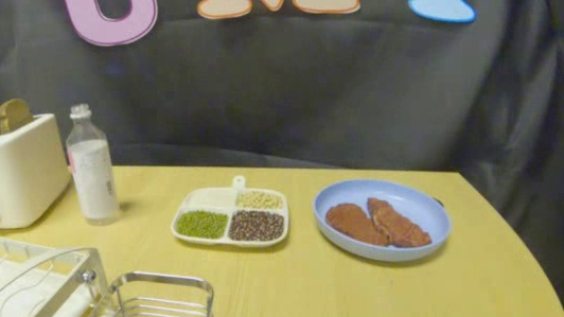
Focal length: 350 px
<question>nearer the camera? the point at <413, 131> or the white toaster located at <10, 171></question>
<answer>The closer one is the white toaster located at <10, 171>.</answer>
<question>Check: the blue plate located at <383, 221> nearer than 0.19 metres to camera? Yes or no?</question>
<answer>no</answer>
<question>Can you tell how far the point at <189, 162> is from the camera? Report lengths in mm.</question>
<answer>Roughly 846 millimetres from the viewpoint.</answer>
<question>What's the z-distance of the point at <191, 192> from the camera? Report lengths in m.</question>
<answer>Roughly 0.549 metres.</answer>
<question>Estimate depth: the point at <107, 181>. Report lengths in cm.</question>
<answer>The camera is 45.9 centimetres from the point at <107, 181>.</answer>
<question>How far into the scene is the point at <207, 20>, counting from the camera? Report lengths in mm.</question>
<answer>That's 727 millimetres.</answer>
